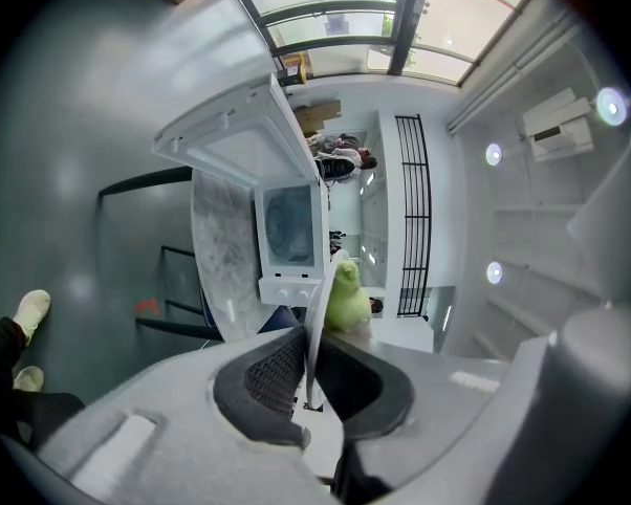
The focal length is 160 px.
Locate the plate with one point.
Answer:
(314, 323)

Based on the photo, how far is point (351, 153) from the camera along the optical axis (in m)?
1.944

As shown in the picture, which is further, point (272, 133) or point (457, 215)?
point (457, 215)

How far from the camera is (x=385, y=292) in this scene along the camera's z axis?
4.517m

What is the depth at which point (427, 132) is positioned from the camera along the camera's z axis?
3.570m

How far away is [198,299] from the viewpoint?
1.003 meters

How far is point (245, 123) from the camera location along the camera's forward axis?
175 millimetres

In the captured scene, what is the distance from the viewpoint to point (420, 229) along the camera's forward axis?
411.0 cm

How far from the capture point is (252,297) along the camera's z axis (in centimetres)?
54.4

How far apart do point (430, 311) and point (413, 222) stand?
313.5 cm

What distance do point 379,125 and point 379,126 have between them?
46 millimetres

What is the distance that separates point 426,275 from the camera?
4250 mm

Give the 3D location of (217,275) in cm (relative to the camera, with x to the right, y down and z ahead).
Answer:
(-26.1, 6.0, 37.9)

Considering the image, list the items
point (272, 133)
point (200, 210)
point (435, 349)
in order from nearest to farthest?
point (272, 133) < point (200, 210) < point (435, 349)

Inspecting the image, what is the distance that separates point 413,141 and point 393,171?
49.09 inches

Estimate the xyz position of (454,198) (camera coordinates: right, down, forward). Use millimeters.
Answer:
(4233, -1648, 3795)

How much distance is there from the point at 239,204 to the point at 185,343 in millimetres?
1173

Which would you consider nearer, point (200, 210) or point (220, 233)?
point (200, 210)
